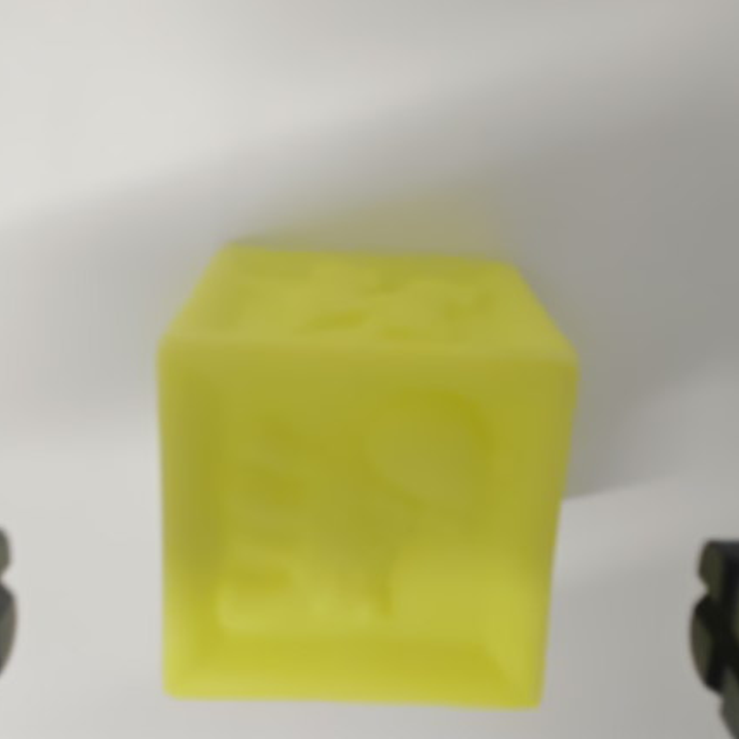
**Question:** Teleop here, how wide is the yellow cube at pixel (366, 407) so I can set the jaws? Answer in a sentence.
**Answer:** The physical width of the yellow cube at pixel (366, 407) comes out to 53 millimetres.

